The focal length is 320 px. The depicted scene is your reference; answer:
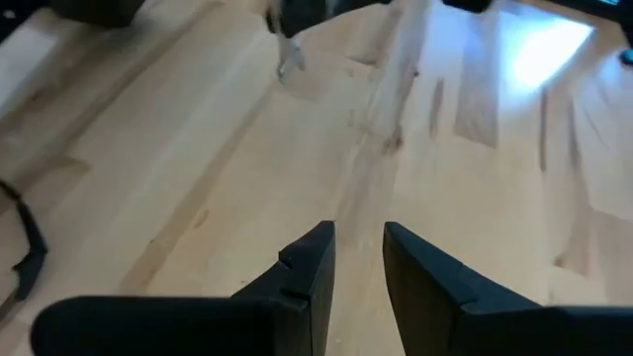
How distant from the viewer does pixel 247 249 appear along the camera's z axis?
22.2cm

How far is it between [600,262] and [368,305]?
0.659 ft

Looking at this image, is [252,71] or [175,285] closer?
[175,285]

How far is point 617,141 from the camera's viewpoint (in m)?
0.339

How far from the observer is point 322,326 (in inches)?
2.98

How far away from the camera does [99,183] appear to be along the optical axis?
0.760ft

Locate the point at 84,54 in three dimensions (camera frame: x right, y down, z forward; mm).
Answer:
(-221, -119, 298)

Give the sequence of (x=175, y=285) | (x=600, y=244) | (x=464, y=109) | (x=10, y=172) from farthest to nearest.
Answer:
(x=464, y=109), (x=600, y=244), (x=10, y=172), (x=175, y=285)

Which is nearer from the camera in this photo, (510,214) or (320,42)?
(510,214)

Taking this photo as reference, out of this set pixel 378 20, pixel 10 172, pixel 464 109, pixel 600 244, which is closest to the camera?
pixel 10 172

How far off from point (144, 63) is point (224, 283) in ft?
0.747

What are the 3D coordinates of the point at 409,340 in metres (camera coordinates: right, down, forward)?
(0.022, 0.039, 0.078)

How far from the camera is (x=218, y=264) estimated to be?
213 millimetres

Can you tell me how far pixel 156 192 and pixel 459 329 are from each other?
231 millimetres

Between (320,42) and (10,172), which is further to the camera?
(320,42)

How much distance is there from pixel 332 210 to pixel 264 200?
5.3 centimetres

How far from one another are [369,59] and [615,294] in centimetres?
30.1

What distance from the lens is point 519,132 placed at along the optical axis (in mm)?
326

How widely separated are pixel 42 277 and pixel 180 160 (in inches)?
4.41

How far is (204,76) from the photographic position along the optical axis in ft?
0.999

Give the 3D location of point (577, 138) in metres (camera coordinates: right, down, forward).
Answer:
(0.272, -0.045, 0.333)

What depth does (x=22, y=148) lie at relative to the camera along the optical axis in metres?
0.237

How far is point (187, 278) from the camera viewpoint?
206 millimetres
